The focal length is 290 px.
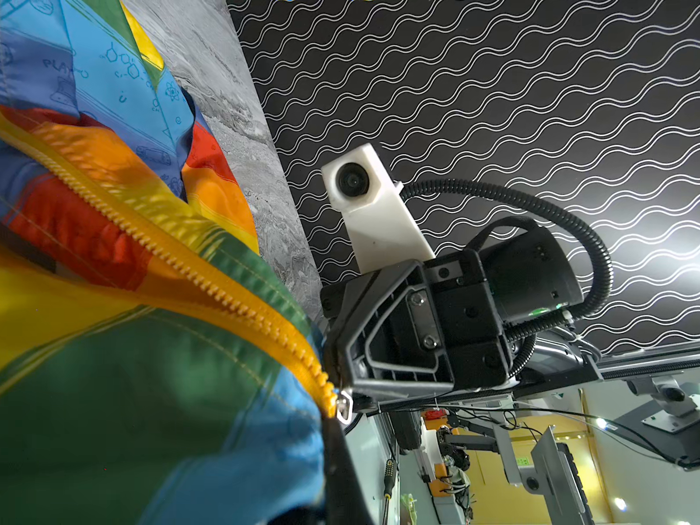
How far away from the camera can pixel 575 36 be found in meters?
0.517

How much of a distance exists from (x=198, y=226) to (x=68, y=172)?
0.185ft

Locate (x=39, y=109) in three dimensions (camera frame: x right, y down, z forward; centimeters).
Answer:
(-16.9, -7.8, 14.0)

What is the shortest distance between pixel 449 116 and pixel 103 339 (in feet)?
2.099

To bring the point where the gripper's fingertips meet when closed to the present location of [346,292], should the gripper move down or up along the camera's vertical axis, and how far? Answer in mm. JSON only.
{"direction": "up", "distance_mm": 31}

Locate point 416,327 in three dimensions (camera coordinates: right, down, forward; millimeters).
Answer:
(35, 32, 165)

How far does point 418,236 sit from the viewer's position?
18.6 cm

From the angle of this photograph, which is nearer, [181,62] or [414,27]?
[181,62]

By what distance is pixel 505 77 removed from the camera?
1.808ft

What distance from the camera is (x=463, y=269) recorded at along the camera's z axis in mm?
175

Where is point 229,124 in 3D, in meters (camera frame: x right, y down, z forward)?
(-0.203, -0.216, 0.465)

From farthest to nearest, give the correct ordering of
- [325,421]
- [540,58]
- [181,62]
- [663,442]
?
[540,58] → [663,442] → [181,62] → [325,421]

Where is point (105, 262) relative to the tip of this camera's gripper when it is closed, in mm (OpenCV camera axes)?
(-77, -46, 0)

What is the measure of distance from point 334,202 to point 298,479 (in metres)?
0.142

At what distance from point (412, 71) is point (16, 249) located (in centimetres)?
64.5

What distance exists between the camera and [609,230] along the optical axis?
1.852ft

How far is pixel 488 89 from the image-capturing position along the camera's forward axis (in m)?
0.562

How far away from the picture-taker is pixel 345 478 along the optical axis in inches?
2.54

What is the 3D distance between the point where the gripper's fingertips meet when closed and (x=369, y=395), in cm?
3.7

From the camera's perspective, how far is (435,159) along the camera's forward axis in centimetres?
60.5

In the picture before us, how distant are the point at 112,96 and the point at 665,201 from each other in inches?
31.05

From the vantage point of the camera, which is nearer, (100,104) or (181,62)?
(100,104)

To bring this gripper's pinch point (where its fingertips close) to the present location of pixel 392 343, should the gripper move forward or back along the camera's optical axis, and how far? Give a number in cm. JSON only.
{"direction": "forward", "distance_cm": 7.2}

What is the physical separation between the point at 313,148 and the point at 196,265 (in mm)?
607

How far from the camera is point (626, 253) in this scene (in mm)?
568

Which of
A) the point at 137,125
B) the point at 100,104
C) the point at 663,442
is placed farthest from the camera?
the point at 663,442
